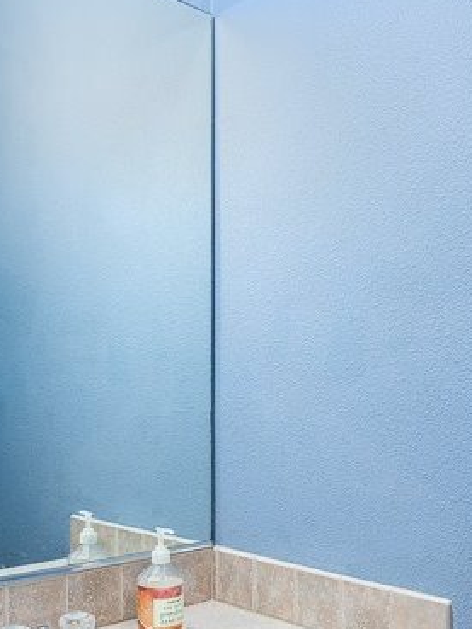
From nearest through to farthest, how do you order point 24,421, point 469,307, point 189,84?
point 469,307
point 24,421
point 189,84

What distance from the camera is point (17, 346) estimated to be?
1.44 meters

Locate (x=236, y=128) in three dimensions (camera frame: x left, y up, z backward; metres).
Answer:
(0.00, 0.36, -1.64)

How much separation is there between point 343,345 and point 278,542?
40 cm

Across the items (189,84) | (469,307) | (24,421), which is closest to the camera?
(469,307)

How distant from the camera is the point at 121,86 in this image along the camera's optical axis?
5.44 feet

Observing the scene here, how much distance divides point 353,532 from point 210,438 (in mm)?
419

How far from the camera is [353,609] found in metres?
1.29

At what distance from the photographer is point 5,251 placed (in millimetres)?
1456

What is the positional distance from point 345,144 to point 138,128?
462mm

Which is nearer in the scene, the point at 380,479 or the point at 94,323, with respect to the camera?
the point at 380,479

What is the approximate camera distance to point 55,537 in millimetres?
1420

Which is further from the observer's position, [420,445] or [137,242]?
[137,242]

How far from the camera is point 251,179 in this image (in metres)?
1.59

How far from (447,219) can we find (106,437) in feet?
2.48

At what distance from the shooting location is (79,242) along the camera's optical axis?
1.56m

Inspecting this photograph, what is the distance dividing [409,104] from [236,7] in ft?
1.74

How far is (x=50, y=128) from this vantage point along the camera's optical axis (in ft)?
5.06

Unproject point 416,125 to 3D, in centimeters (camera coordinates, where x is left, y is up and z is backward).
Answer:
(-29, 29, -130)

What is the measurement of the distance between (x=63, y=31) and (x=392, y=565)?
113 centimetres

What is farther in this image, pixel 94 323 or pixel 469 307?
pixel 94 323

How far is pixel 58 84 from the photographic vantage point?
1.56 m

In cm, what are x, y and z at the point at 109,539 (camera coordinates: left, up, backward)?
(24, -43, -148)
